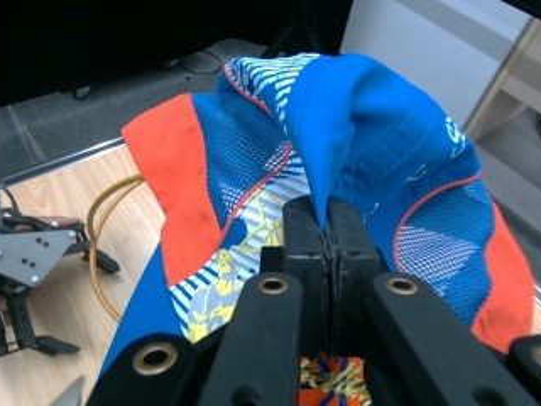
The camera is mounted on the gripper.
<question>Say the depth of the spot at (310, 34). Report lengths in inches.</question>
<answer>60.1 inches</answer>
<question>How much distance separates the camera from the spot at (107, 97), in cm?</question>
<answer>163.1 centimeters</answer>
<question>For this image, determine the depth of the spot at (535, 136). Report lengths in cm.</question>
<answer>169.0 centimeters</answer>
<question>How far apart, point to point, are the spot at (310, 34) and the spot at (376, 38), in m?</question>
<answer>0.314 meters</answer>
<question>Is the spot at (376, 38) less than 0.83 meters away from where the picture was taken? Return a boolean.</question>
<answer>false</answer>
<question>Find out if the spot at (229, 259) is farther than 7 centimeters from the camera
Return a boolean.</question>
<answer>true</answer>
